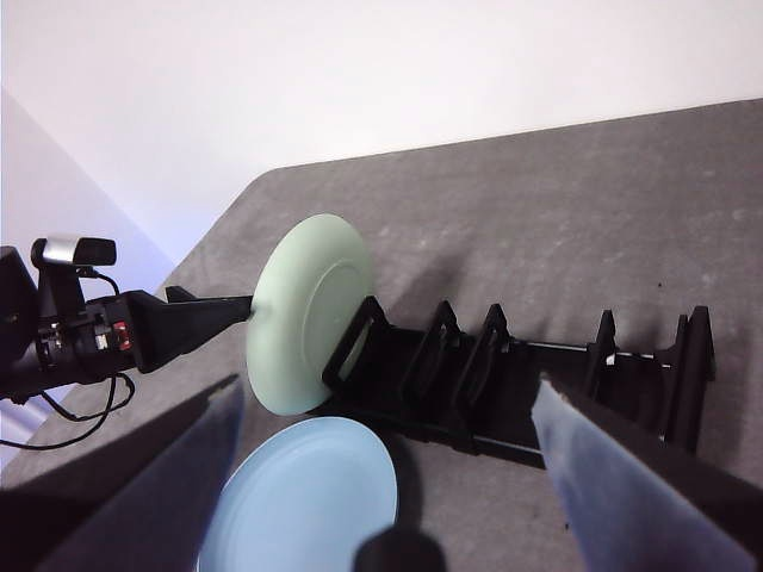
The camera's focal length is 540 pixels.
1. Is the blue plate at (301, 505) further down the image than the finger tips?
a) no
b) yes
b) yes
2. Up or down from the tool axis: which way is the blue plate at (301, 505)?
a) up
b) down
b) down
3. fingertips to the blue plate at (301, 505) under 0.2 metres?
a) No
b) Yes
a) No
